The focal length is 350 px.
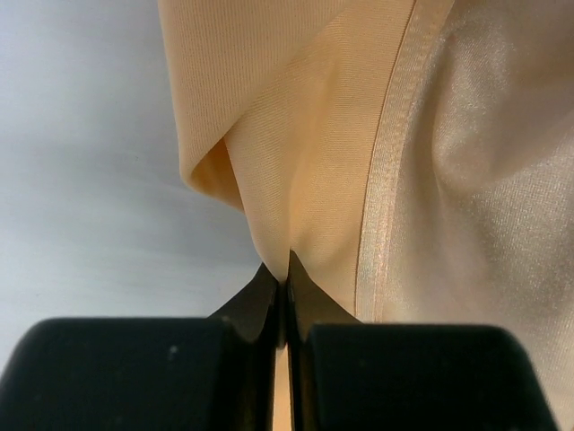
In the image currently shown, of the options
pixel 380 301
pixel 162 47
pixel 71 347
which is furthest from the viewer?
pixel 380 301

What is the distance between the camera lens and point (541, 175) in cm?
14.1

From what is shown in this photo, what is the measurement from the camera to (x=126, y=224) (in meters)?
0.140

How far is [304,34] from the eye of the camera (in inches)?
4.36

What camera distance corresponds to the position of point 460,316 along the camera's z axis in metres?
0.171

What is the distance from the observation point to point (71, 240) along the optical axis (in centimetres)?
14.1

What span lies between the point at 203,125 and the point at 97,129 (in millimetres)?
39

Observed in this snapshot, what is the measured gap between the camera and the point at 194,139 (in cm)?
12.2

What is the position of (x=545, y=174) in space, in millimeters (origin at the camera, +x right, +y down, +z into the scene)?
(104, -17, 140)

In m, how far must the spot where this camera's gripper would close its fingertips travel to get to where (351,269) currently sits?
0.032

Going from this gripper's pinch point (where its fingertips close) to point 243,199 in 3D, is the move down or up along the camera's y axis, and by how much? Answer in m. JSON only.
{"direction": "up", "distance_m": 0.025}

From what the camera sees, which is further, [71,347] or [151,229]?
[151,229]

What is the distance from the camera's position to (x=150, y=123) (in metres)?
0.124

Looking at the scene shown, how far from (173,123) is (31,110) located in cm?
4.8

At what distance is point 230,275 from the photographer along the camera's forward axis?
0.153 m

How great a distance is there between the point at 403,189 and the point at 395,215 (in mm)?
12

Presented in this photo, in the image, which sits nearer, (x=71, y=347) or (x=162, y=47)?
(x=71, y=347)

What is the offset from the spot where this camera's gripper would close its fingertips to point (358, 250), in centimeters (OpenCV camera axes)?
(3.4, -0.4, 0.3)

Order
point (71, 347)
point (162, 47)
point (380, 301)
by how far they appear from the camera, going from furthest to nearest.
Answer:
point (380, 301)
point (162, 47)
point (71, 347)

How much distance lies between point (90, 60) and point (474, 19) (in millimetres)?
128

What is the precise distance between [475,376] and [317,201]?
11.0 centimetres

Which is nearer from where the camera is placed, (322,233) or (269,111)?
(269,111)

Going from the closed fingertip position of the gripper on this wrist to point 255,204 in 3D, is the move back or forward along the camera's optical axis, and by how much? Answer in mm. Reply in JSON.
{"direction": "back", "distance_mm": 22}

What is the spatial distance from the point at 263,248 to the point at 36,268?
98 mm

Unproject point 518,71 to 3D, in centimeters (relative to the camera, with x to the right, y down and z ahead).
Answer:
(8.2, -5.2, 12.4)

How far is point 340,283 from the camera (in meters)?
0.157

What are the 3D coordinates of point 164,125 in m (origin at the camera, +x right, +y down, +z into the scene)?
(-0.044, -0.033, 0.124)
